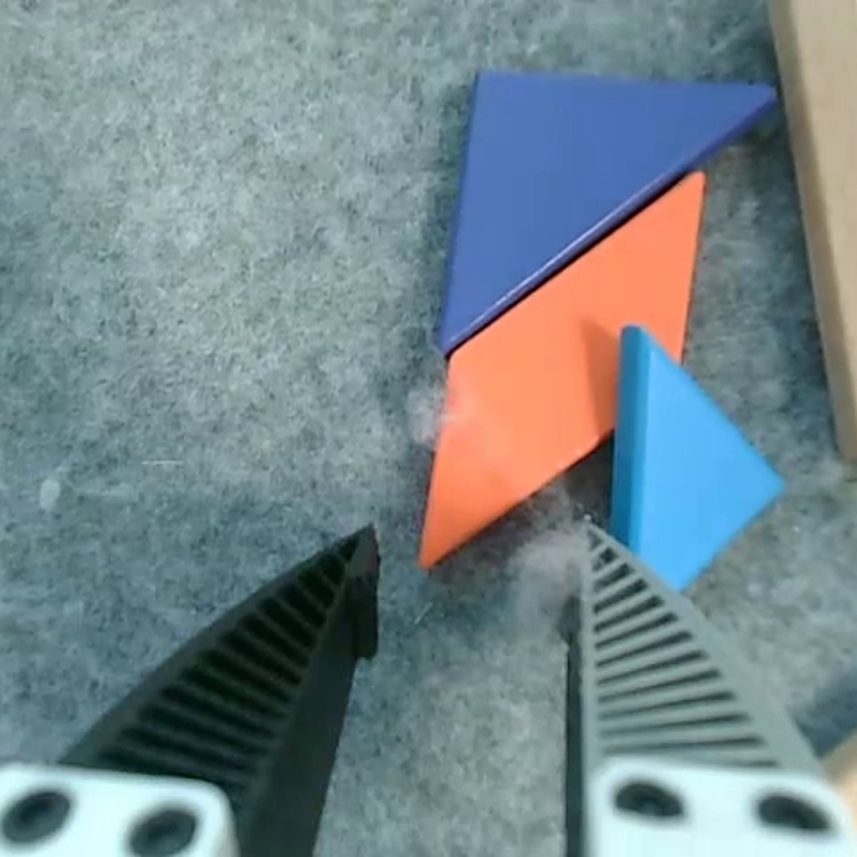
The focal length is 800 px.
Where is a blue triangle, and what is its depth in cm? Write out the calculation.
Position in the image: (570, 152)
Opposite edges: (498, 74), (613, 227)
Size in pixels = √((613 - 498)² + (227 - 74)²) = 191 px
Real size ≈ 3.2 cm
Depth = focal length × real size / size in pixels = 800 × 3.2 / 191 = 13.4 cm
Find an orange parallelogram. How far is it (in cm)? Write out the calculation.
Position in the image: (531, 384)
Opposite edges: (515, 308), (609, 433)
Size in pixels = √((609 - 515)² + (433 - 308)²) = 156 px
Real size ≈ 2.4 cm
Depth = focal length × real size / size in pixels = 800 × 2.4 / 156 = 12.3 cm
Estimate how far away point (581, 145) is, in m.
0.128
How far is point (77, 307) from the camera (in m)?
0.151
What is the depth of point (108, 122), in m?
0.153
